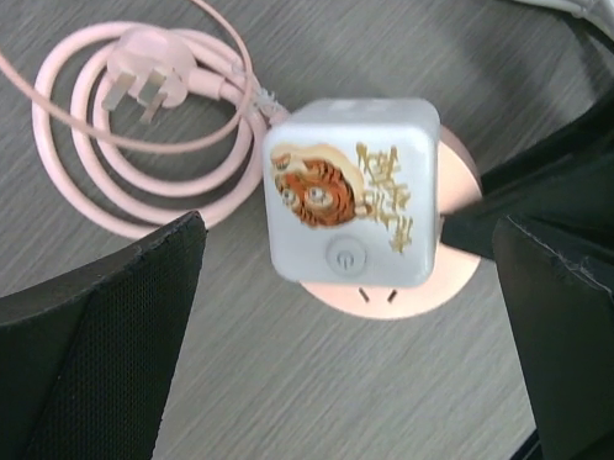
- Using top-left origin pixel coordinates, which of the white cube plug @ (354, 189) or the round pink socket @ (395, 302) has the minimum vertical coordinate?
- The white cube plug
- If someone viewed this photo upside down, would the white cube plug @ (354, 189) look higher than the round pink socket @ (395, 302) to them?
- No
